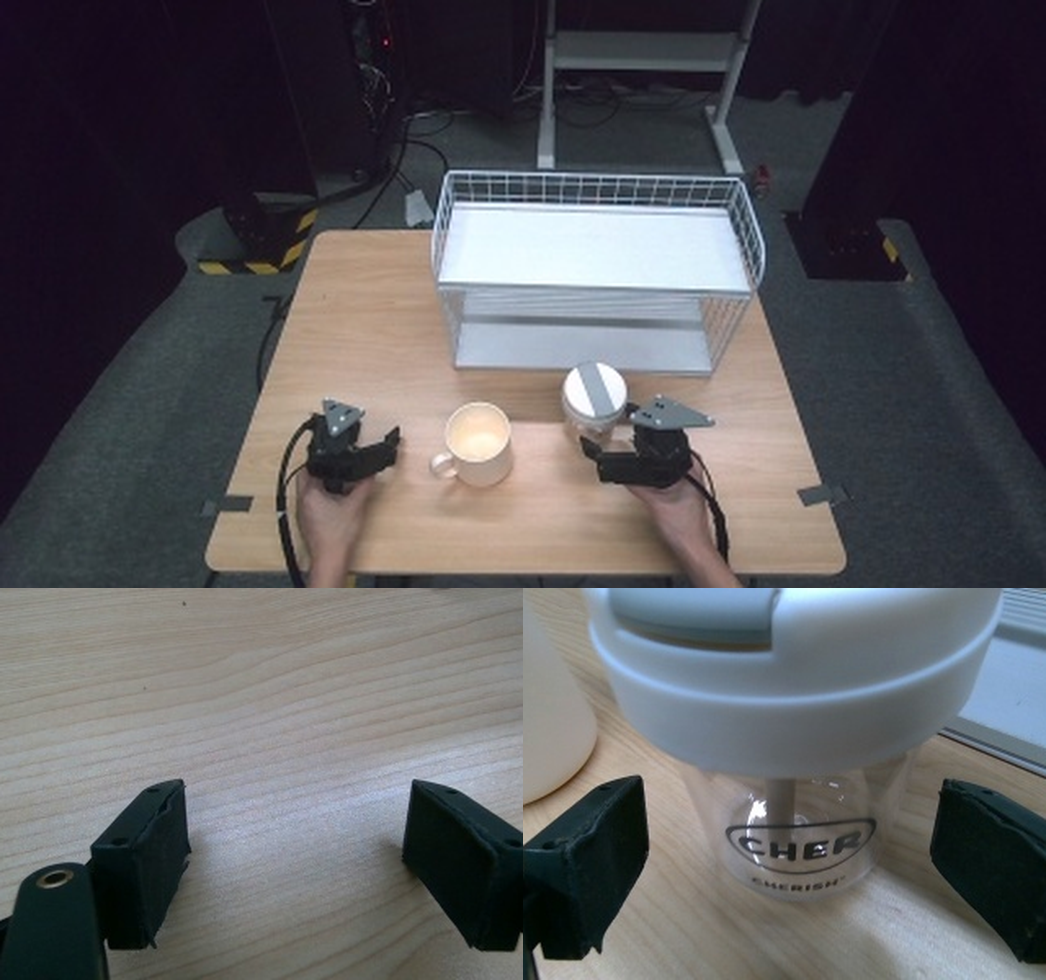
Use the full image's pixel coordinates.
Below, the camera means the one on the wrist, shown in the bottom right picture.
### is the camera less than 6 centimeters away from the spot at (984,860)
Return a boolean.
false

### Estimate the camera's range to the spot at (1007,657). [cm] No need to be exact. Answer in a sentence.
The spot at (1007,657) has a depth from the camera of 20 centimeters.

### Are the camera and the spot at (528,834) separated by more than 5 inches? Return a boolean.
true

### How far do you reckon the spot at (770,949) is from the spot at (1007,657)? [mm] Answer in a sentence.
As the crow flies, the spot at (770,949) to the spot at (1007,657) is 195 millimeters.

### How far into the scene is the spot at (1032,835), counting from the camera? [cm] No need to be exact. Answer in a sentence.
In this image, the depth of the spot at (1032,835) is roughly 7 centimeters.

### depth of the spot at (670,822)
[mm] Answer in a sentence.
The spot at (670,822) appears at a camera distance of 161 millimeters.

